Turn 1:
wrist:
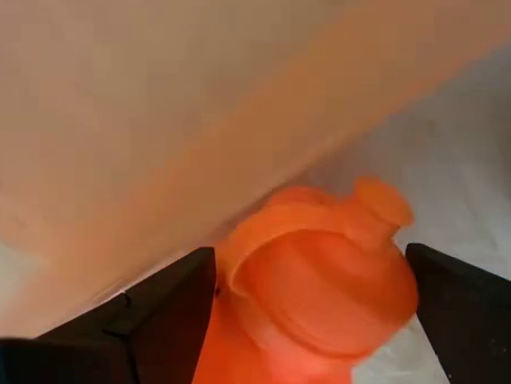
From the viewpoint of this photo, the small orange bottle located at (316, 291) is 9 centimetres away.
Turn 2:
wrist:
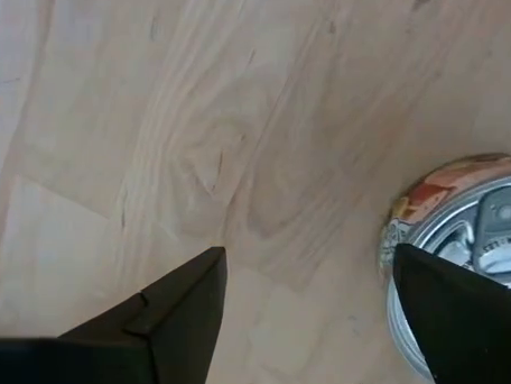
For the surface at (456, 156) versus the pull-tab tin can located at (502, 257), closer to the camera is the pull-tab tin can located at (502, 257).
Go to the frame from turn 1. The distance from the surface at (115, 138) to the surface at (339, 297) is 9 centimetres.
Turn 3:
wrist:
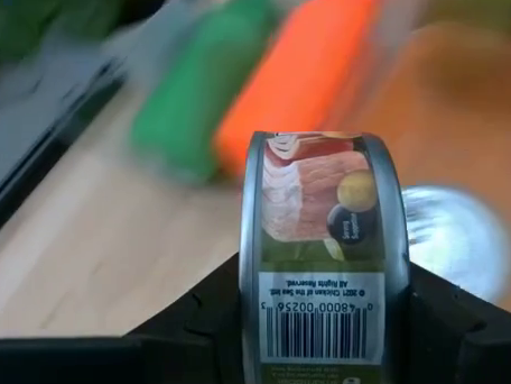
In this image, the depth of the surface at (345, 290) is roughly 7 centimetres.
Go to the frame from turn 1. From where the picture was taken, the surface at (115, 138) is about 12 centimetres away.
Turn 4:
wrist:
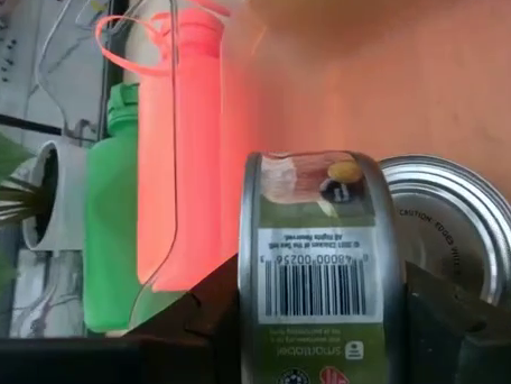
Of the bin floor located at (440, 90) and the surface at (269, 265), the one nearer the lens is the surface at (269, 265).
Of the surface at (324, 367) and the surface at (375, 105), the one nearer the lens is the surface at (324, 367).
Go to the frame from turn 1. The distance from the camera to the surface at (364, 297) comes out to 9 centimetres.
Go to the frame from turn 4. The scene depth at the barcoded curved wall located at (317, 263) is 7 centimetres.
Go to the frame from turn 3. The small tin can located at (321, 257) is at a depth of 7 centimetres.
